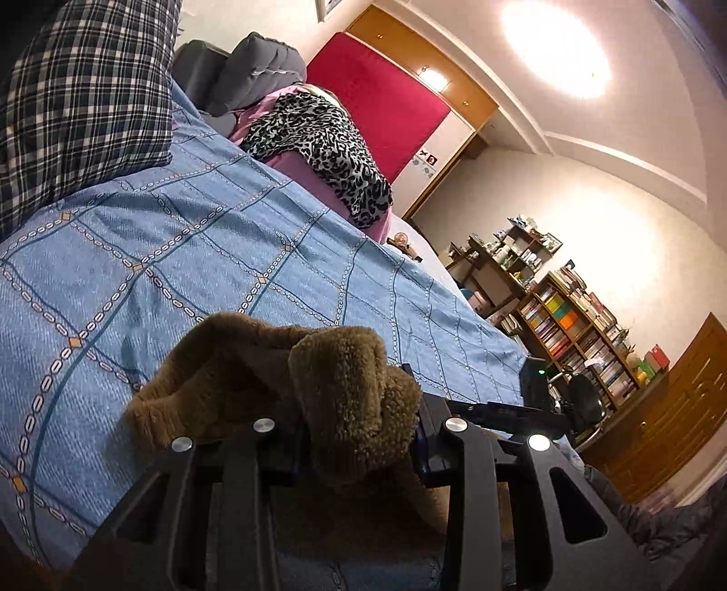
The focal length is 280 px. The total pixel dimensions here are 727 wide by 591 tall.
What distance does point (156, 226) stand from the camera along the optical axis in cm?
28.5

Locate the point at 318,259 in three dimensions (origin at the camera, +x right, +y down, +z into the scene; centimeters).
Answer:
(-8.3, -7.7, 54.7)

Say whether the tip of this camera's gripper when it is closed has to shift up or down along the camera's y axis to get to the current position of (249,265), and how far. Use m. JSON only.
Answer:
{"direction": "up", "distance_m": 0.083}

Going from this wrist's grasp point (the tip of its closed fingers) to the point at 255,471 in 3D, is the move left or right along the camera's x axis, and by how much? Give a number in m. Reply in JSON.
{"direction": "left", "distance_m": 0.027}

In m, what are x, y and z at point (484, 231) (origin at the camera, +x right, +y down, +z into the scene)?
(1.959, -1.069, 4.020)

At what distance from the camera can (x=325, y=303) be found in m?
0.454

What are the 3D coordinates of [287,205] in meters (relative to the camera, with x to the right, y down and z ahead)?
(-0.169, -0.217, 0.608)

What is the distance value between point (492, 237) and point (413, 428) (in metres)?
4.317

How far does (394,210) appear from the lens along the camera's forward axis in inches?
156.46

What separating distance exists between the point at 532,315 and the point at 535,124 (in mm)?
3029

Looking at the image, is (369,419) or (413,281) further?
(413,281)

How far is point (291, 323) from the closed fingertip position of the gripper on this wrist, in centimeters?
25.0

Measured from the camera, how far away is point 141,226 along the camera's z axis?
0.265m

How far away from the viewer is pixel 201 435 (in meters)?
0.132

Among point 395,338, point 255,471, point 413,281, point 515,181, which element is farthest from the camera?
point 515,181

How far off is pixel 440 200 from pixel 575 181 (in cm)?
323.4

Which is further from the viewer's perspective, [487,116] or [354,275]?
[487,116]

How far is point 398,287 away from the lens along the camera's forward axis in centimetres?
73.5

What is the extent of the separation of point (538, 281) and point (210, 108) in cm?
336.2

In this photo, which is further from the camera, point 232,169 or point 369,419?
point 232,169

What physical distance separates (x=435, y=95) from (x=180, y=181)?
3.719m

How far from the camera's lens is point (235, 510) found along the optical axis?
45 mm

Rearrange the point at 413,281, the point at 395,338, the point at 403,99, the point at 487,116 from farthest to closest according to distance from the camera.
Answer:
1. the point at 487,116
2. the point at 403,99
3. the point at 413,281
4. the point at 395,338

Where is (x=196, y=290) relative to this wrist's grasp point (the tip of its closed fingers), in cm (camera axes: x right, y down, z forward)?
(-18.7, -4.5, 15.1)

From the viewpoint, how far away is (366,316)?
52.3 cm

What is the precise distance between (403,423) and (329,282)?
458 mm

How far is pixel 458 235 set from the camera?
453.2 centimetres
